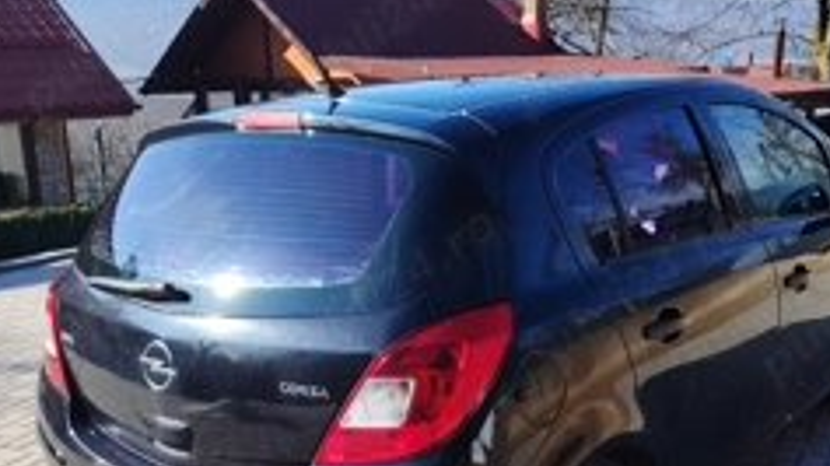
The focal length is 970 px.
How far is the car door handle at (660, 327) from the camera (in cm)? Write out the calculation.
Edges: (641, 329), (683, 329)
Real size ≈ 10.1 cm
Size in the image = 683 − 641 = 42 px
Depth = focal length × real size ÷ size in the image = 970 × 10.1 ÷ 42 = 233.3 cm
